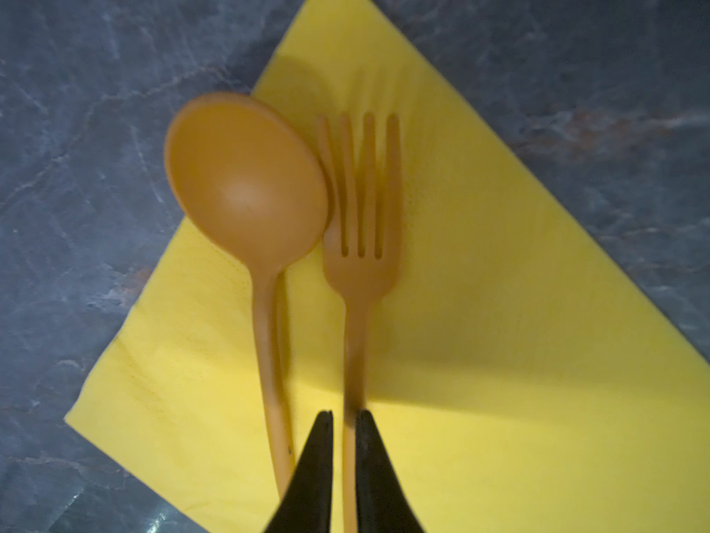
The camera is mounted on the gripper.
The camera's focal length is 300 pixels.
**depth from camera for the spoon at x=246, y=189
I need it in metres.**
0.072 metres.

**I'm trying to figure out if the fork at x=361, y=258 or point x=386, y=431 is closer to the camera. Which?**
The fork at x=361, y=258.

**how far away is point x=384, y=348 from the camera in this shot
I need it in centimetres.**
9.7 centimetres.

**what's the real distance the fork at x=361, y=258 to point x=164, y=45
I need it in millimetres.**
75 millimetres.

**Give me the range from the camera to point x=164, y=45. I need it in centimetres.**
7.6 centimetres.

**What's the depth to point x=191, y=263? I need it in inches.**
3.8 inches.

